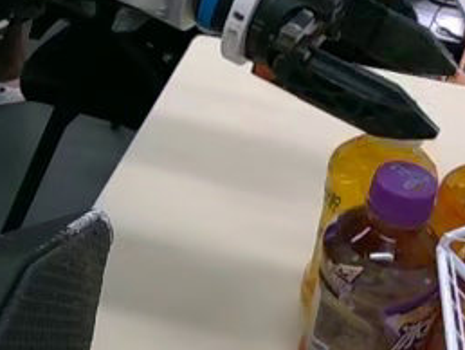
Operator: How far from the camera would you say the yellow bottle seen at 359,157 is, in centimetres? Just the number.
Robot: 35
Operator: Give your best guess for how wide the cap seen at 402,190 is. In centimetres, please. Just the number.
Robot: 3
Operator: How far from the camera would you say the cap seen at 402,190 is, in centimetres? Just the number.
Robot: 30
